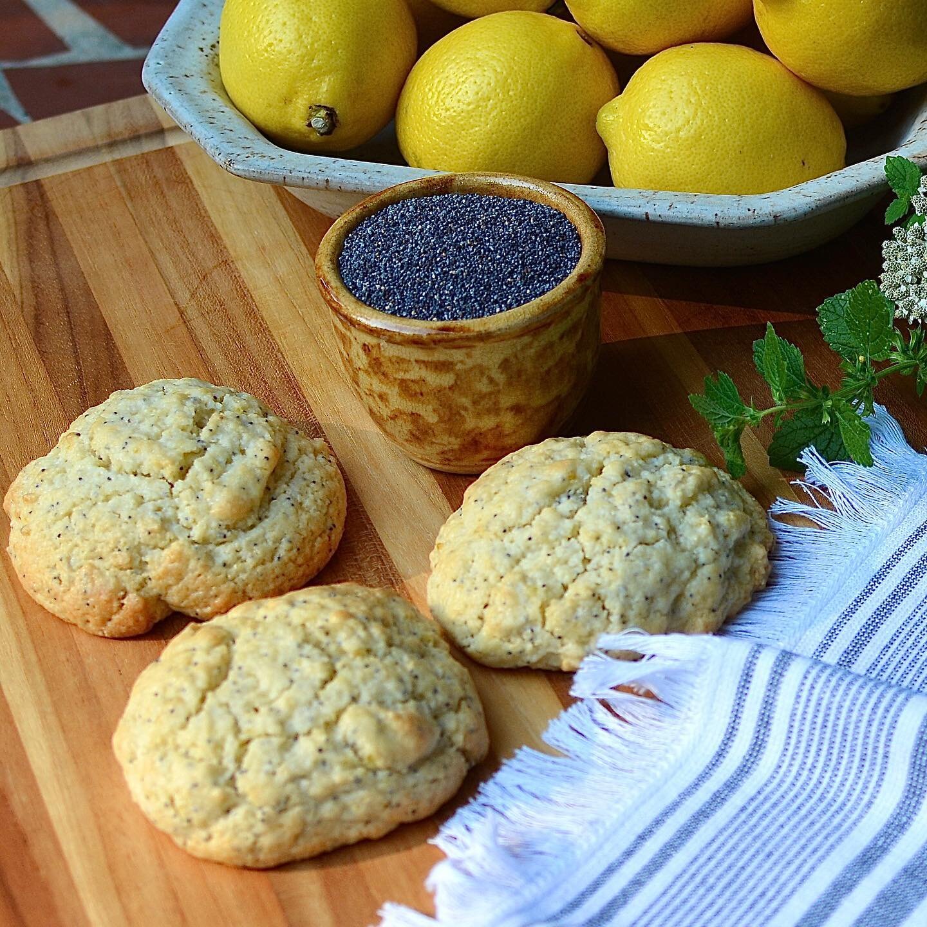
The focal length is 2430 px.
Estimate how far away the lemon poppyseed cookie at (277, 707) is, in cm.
57.2
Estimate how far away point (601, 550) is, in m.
0.601
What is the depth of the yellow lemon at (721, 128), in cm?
65.4
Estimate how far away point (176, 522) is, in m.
0.620
